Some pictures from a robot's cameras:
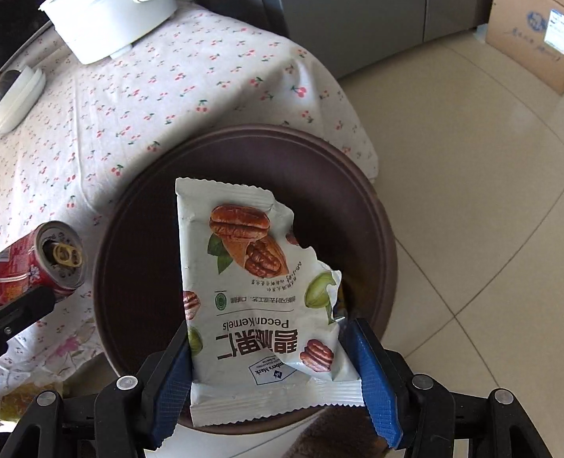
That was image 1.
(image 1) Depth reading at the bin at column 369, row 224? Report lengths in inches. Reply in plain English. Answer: 7.9 inches, roughly.
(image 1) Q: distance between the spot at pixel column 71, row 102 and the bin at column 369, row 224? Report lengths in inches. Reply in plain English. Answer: Straight line: 19.5 inches.
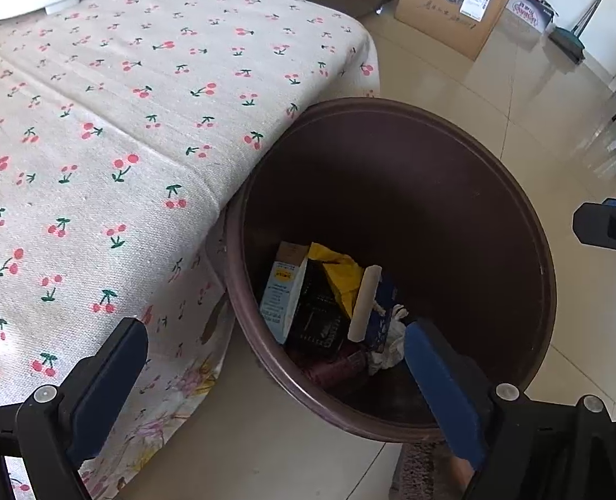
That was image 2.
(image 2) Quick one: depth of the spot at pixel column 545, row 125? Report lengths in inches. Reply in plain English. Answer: Around 36.9 inches.
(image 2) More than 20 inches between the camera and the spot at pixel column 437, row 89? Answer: yes
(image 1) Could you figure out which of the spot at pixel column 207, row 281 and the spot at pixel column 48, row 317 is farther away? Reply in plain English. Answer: I'd go with the spot at pixel column 48, row 317.
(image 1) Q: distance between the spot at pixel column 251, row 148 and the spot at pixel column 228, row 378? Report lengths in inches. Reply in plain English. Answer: The distance is about 8.6 inches.
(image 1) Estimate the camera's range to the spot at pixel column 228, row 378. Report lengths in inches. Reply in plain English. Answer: Somewhere near 3.4 inches.
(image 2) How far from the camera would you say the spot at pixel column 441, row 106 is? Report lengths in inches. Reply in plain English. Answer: About 30.9 inches.
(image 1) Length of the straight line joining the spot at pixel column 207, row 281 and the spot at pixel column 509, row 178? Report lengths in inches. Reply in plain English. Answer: Estimated: 23.7 inches.
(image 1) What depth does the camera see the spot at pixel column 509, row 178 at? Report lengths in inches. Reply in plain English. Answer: About 16.9 inches from the camera.
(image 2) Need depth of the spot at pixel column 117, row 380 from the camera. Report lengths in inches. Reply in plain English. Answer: The depth is 3.2 inches.
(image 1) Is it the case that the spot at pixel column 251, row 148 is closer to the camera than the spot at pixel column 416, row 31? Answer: yes
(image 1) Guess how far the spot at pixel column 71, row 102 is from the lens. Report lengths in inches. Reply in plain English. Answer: It's 13.7 inches away.
